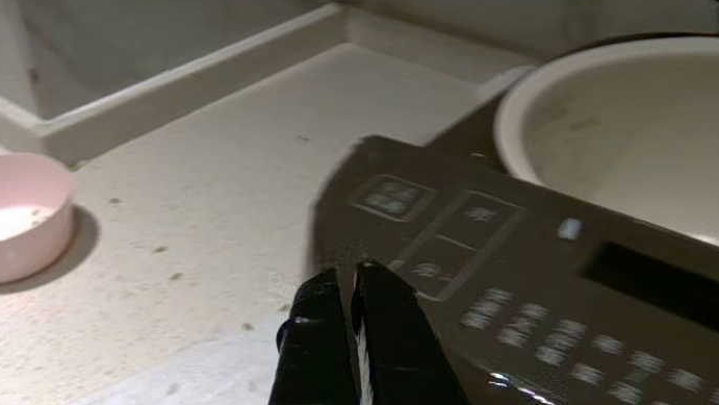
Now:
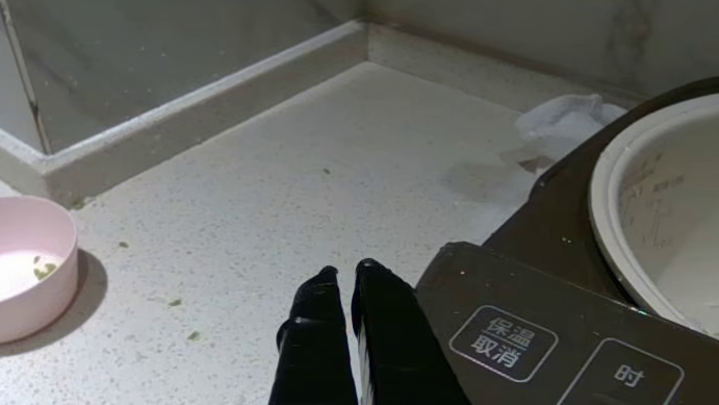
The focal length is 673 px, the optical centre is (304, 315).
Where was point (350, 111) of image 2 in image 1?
[327, 87]
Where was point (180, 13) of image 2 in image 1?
out of view
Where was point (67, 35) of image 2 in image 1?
[62, 10]
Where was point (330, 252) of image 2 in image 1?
[302, 206]
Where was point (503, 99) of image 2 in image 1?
[469, 76]
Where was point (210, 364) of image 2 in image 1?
[190, 299]
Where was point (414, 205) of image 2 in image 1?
hidden
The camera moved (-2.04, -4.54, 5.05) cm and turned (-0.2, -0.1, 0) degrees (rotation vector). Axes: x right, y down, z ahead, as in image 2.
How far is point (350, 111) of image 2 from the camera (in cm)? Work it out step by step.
In image 1: (327, 87)
Lens distortion: small
Without the rotation = (327, 87) rotated by (0.2, 0.1, 0) degrees = (328, 84)
Disparity in y = 84 − 111 = -27 px
Pixels from centre = 84 − 315 = -231 px
Depth = (focal length × move down − pixels from centre × move ahead) / disparity = (673 × (-4.54) − (-231) × 5.05) / (-27) = (-3055.42 − (-1166.55)) / (-27) = -1888.87 / (-27) = 70.0 cm
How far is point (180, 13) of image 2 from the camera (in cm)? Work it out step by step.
In image 1: out of view, so can't triangulate
Depth ≈ 59.4 cm
